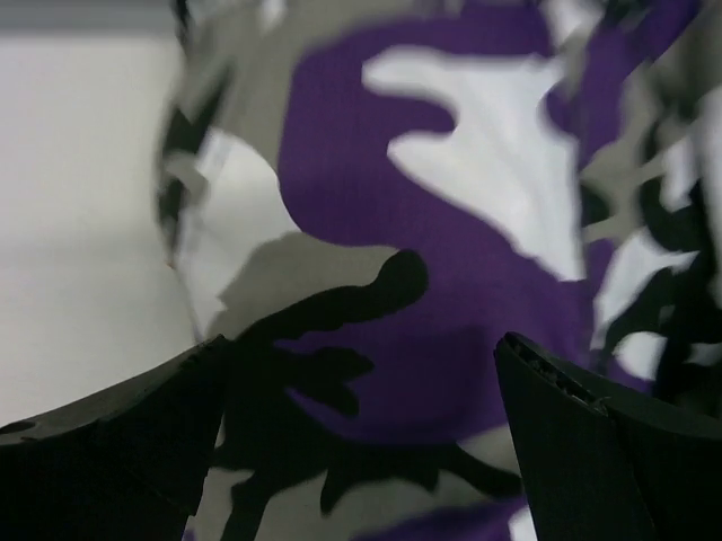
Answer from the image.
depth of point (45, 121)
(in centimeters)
27.9 cm.
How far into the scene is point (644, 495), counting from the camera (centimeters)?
6.7 cm.
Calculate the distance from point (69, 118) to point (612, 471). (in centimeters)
34.8 cm.
